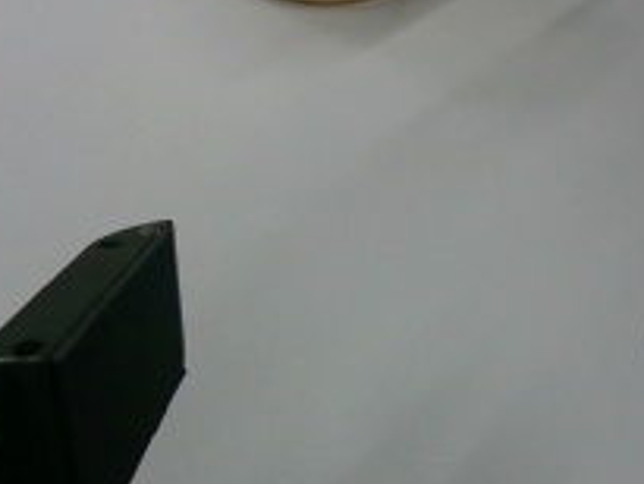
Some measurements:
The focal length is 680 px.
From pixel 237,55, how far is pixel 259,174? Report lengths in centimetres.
8.3 cm.
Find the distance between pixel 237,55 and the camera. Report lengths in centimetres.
31.5 cm.
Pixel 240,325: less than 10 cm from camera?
No.
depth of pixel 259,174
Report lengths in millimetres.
261 mm.
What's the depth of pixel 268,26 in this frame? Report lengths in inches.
13.0 in.
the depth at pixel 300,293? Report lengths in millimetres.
222 mm.
